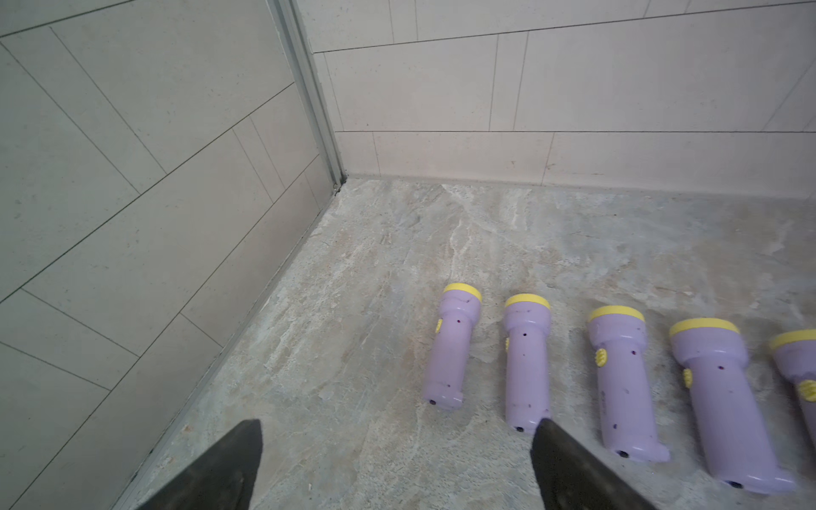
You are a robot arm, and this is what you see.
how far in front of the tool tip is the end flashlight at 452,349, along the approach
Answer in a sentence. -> The end flashlight at 452,349 is 0.154 m ahead.
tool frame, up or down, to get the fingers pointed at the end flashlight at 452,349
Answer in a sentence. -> It's down.
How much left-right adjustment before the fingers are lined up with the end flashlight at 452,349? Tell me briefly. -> From here, 0.055 m right.
